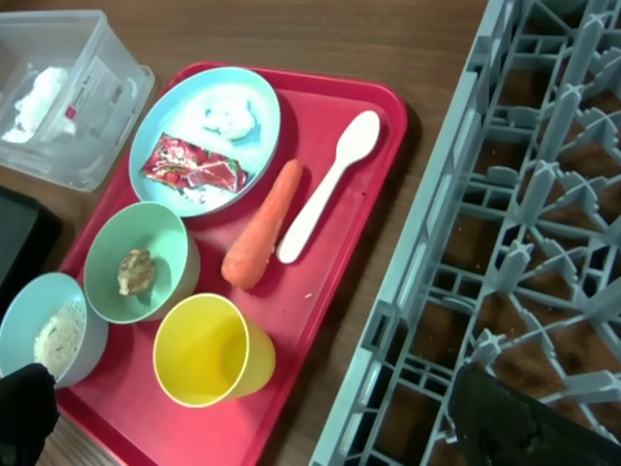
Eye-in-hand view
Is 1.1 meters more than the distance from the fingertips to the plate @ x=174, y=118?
yes
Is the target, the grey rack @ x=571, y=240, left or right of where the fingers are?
right
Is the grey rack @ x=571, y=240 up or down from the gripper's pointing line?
down
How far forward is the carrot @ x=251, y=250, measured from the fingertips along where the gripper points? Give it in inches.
9.9 inches
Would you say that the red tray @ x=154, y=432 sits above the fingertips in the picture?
no
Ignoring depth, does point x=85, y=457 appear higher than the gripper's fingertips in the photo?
no
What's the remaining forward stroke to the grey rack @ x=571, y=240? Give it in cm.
19.2 centimeters
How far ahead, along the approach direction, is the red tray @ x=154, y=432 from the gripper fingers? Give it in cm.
19.1 centimeters
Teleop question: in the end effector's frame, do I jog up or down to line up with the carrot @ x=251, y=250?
down
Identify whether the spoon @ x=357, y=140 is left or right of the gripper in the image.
right
